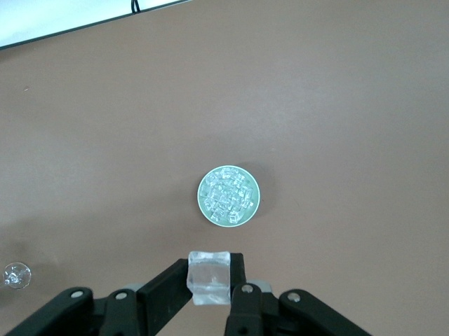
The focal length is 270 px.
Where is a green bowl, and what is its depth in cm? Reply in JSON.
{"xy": [229, 196], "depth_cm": 60.1}
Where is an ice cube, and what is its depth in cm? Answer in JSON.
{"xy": [210, 277], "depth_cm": 13.5}
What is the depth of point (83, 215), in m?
0.654
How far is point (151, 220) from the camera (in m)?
0.648
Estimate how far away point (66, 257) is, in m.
0.665
